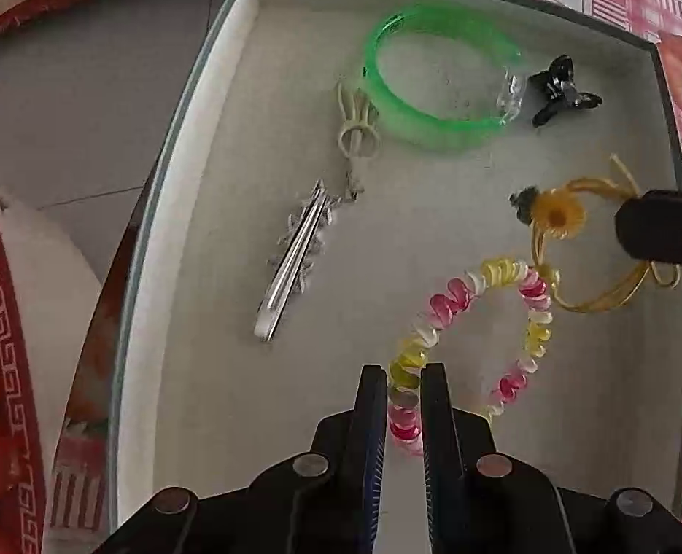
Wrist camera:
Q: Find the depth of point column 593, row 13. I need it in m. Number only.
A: 0.212
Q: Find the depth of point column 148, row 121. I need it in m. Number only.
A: 0.790
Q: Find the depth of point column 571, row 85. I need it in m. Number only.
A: 0.175
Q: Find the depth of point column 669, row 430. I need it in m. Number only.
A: 0.140
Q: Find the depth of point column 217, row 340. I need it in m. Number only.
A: 0.166
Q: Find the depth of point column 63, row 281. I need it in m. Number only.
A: 0.513
